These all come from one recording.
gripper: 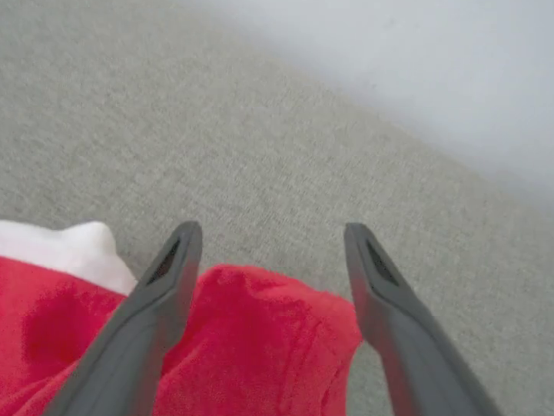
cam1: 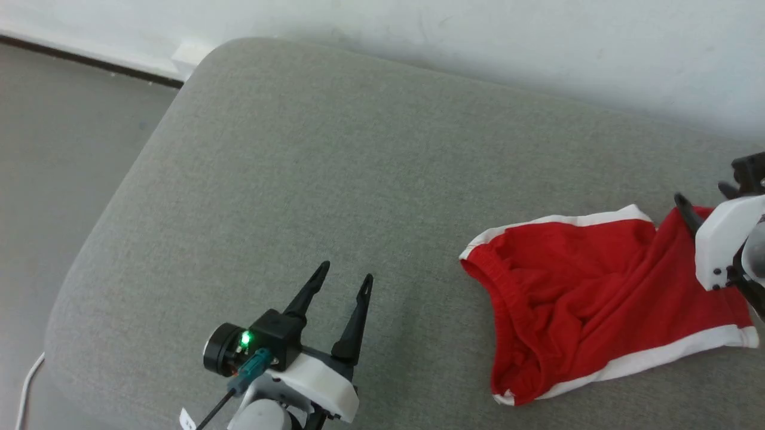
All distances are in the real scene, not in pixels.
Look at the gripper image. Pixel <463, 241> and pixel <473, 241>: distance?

0.8 centimeters or so.

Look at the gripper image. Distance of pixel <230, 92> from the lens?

Roughly 24.3 centimeters.

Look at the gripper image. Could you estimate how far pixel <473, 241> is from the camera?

It's roughly 23.6 centimeters from the lens.

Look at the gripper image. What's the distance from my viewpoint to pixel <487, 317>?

It's about 21.1 centimeters away.

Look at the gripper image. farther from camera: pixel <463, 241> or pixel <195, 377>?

It would be pixel <463, 241>.

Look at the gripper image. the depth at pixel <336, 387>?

Roughly 16.4 centimeters from the viewpoint.

